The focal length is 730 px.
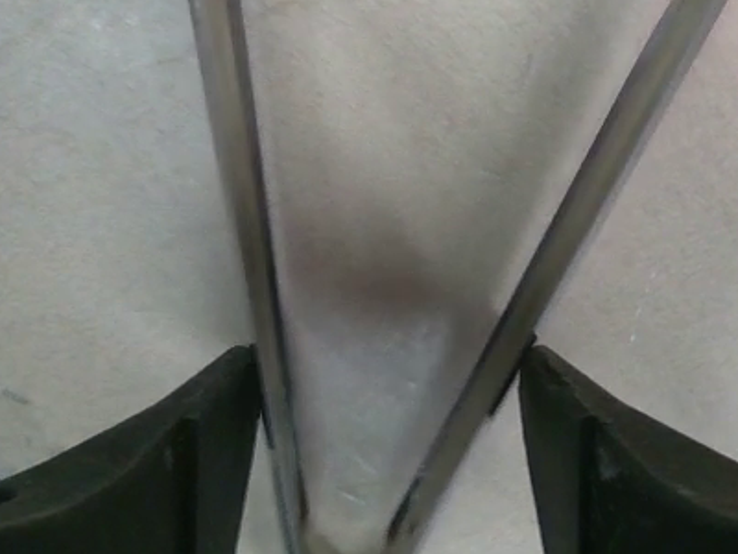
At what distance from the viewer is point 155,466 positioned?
0.087 m

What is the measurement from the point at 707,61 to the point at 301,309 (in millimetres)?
91

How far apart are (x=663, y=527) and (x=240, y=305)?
10.3cm

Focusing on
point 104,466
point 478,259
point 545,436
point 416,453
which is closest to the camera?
point 104,466

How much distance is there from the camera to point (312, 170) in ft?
0.459

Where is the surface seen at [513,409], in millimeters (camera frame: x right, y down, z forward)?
(33, 30, 162)

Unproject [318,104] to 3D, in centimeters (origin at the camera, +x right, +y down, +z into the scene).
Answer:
(-0.9, -3.2, 13.4)

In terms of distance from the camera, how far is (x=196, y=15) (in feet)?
0.422

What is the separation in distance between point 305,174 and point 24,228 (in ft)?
0.194

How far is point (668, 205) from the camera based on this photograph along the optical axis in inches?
5.46

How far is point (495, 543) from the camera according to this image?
180 mm

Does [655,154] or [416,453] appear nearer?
[655,154]

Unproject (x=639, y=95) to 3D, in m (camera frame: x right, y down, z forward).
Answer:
(0.049, -0.033, 0.130)

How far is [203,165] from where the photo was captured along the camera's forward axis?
5.54 inches

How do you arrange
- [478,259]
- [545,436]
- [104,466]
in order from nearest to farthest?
[104,466] < [545,436] < [478,259]

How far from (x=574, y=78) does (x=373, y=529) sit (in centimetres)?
11.6

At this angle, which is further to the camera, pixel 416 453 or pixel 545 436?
pixel 416 453

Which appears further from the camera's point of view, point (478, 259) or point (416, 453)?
point (416, 453)

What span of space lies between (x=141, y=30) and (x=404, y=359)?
8.3cm

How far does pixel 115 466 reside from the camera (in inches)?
3.37

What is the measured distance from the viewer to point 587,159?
13.6 centimetres

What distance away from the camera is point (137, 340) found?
0.159 meters

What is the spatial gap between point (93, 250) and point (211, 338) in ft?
0.099
